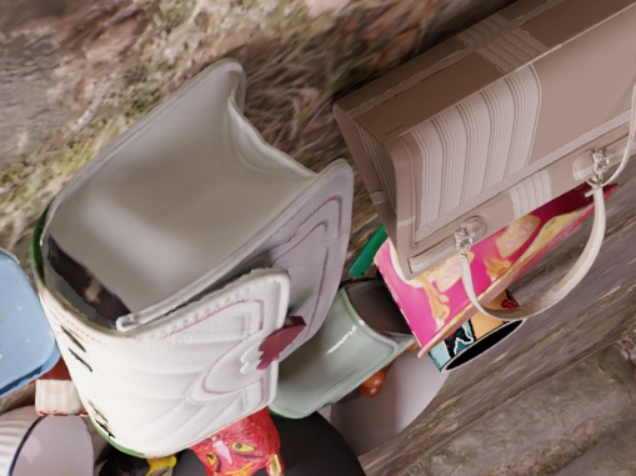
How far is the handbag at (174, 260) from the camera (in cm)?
55.6
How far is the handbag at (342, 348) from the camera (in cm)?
96.6
